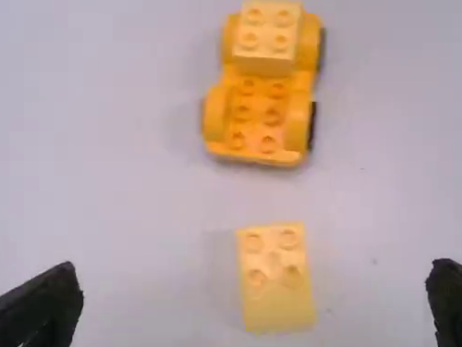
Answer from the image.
Input: Measure the width of the loose yellow block at pixel (x=278, y=303) from the image. I need it in meters.
Output: 0.03 m.
Input: How long is it, the loose yellow block at pixel (x=278, y=303)? I need it in meters.
Output: 0.05 m.
Input: What's nearer the camera in this picture, the light-yellow studded block at pixel (x=266, y=59) or the loose yellow block at pixel (x=278, y=303)?
Output: The loose yellow block.
Input: What's the distance from my viewpoint to the paler four-stud block at pixel (x=267, y=40)? I need it in meters.
Output: 0.19 m.
